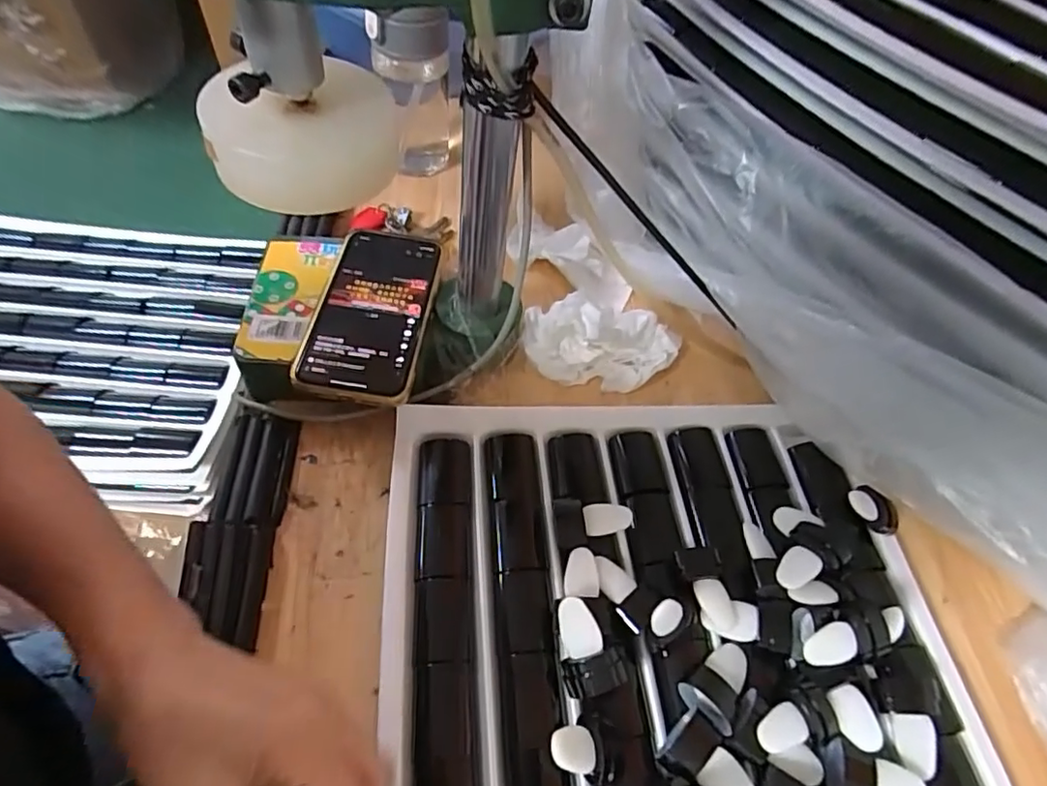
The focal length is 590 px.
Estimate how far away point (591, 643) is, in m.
0.31
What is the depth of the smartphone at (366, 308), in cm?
41.1
